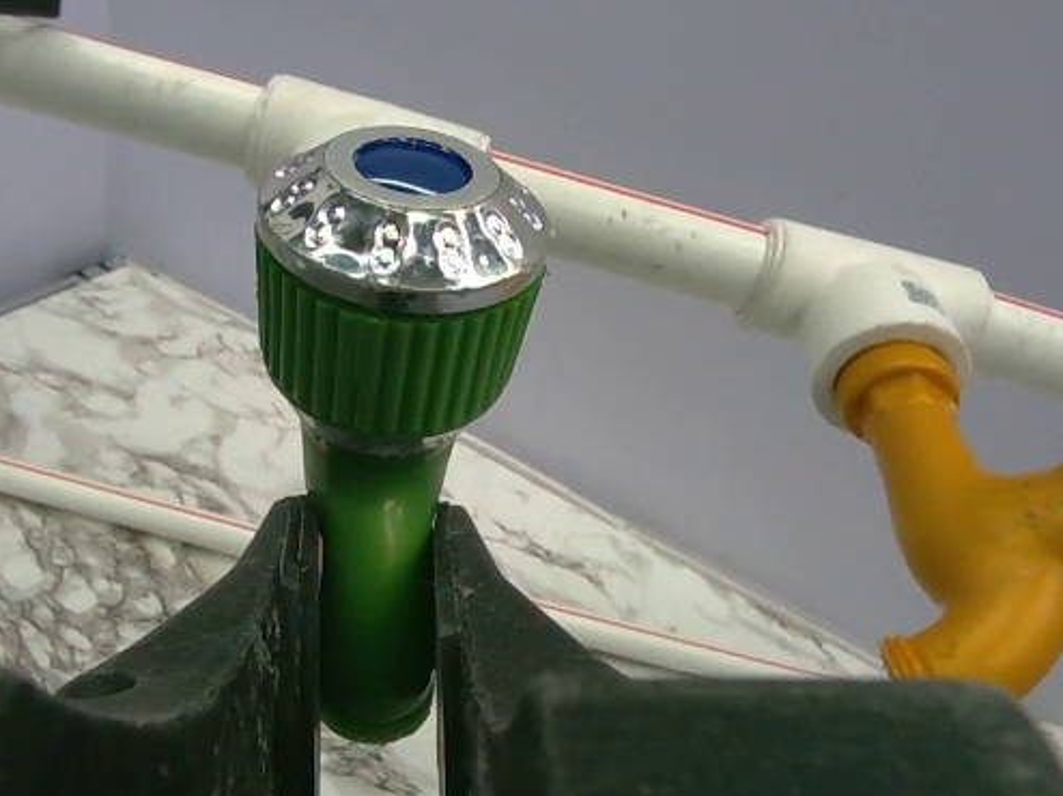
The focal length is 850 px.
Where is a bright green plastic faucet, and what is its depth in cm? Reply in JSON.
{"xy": [401, 248], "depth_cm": 9.7}
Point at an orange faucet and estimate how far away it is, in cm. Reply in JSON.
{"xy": [999, 549], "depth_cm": 16.2}
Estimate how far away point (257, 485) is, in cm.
67.7
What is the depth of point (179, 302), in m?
0.862
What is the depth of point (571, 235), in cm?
23.3
